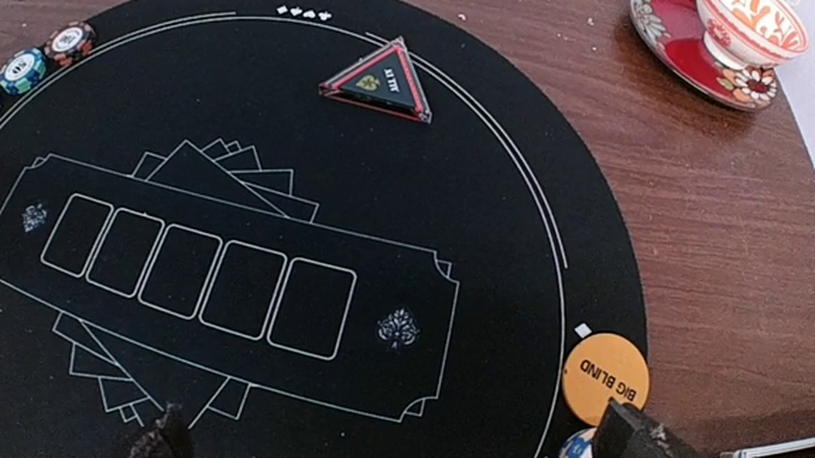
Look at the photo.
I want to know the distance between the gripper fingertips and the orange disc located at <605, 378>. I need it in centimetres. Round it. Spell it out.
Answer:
sixteen centimetres
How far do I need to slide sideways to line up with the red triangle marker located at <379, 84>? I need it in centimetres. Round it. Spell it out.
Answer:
left: one centimetre
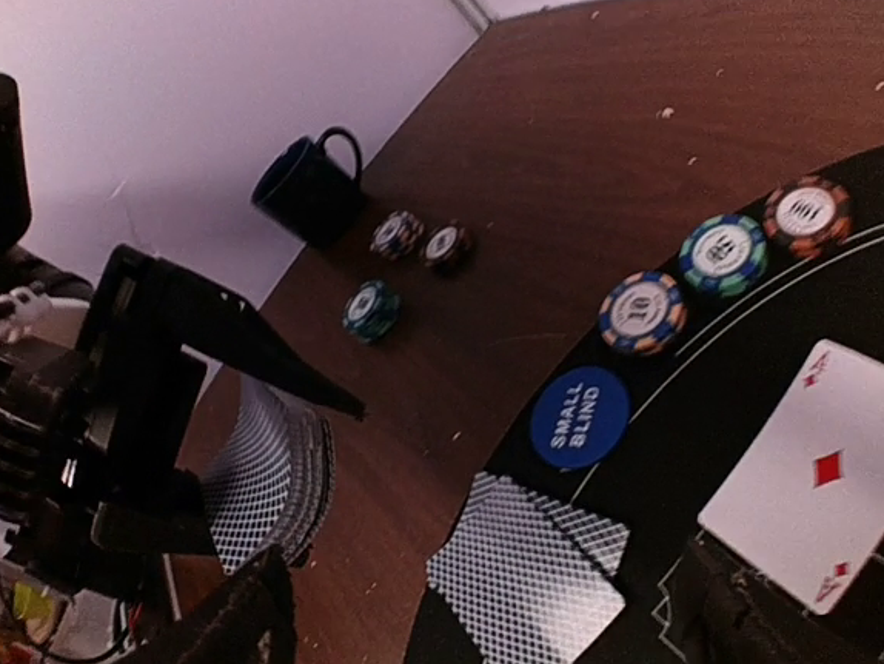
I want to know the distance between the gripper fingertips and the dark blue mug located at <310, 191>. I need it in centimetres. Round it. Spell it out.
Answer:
forty-four centimetres
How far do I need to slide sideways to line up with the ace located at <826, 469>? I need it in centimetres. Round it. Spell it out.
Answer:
right: twelve centimetres
